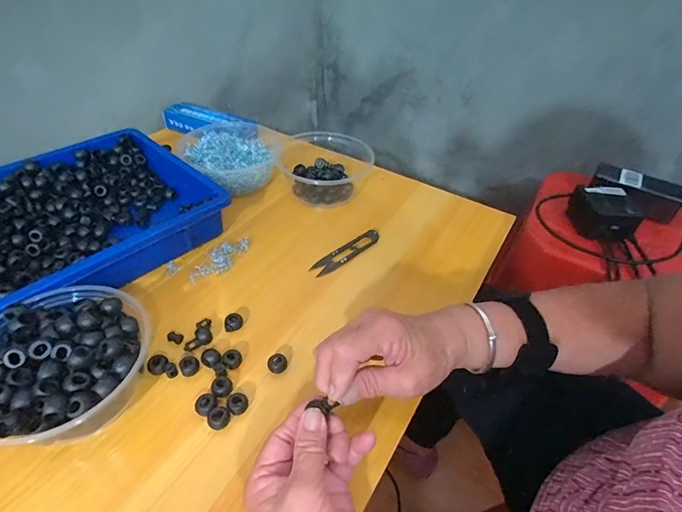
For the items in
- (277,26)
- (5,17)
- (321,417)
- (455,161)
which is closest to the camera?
(321,417)

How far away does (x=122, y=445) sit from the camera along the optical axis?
0.321 meters

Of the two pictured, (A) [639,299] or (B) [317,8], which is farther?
(B) [317,8]

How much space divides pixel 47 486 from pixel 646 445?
407 mm

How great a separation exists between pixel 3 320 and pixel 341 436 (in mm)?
281

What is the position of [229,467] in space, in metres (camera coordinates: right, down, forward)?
(-0.086, 0.163, 0.308)

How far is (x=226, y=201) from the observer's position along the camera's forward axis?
0.471m

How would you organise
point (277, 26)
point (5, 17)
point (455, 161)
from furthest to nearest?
point (455, 161) → point (277, 26) → point (5, 17)

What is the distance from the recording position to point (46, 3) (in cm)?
51.8

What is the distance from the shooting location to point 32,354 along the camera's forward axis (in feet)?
0.979

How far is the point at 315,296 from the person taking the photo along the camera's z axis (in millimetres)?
444

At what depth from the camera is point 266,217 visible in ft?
1.728

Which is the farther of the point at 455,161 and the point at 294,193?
the point at 455,161

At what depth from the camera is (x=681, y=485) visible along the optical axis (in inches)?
8.29

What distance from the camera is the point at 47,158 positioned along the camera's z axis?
1.675 feet

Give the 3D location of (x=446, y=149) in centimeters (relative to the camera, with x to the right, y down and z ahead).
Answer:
(26.5, -26.8, 100.4)

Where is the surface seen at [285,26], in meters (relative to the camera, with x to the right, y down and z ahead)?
(-0.126, -0.521, 0.908)

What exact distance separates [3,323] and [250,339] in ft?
0.644

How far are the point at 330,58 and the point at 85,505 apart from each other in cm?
97.9

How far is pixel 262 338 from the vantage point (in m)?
0.398

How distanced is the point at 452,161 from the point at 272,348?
0.804m

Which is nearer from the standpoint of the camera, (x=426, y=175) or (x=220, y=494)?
(x=220, y=494)

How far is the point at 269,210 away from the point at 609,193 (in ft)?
1.700
